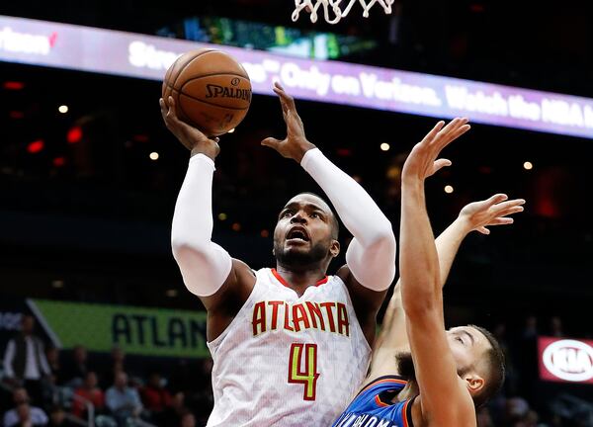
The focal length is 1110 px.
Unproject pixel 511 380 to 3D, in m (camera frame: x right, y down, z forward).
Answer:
(2.80, 2.17, 14.47)

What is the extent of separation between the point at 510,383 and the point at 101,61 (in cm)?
664

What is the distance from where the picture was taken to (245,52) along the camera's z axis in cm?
1369

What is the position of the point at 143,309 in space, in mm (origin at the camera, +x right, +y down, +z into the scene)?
(-1880, 1187, 13664)

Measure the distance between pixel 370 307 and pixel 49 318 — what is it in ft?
30.7

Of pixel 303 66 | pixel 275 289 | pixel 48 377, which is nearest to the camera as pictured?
pixel 275 289

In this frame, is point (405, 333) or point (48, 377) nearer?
point (405, 333)

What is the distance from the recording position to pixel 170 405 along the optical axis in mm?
11711

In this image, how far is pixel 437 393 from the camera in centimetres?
349

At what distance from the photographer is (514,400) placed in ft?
45.2

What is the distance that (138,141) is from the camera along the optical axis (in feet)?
54.4

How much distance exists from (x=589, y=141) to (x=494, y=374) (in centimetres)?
1275

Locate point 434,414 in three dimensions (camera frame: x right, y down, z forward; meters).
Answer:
(0.44, 0.64, 3.52)

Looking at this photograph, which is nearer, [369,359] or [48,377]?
[369,359]

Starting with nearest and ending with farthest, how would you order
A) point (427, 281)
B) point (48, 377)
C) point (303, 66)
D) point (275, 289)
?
point (427, 281), point (275, 289), point (48, 377), point (303, 66)

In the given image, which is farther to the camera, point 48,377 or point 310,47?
point 310,47

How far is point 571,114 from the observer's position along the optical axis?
616 inches

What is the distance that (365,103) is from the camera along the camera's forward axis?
14492mm

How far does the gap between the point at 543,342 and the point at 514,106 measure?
10.7 ft

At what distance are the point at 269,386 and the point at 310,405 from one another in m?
0.17

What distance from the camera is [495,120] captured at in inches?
599

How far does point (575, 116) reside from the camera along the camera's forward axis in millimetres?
15648

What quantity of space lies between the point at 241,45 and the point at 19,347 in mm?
4616
